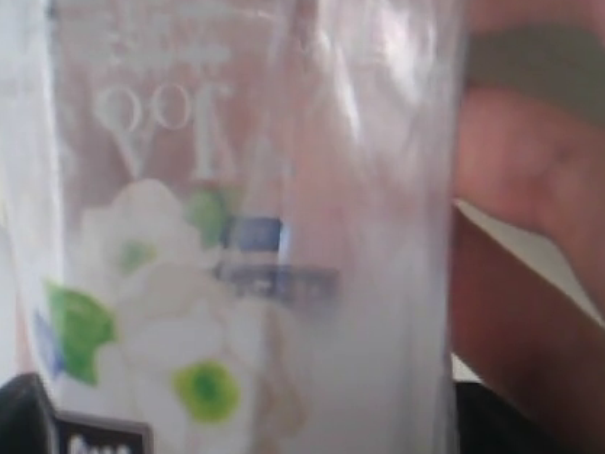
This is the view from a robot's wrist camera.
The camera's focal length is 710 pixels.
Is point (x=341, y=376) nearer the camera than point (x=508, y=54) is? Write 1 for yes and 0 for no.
1
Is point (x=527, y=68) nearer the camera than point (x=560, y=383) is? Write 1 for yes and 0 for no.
0
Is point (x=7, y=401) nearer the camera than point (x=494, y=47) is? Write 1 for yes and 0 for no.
1
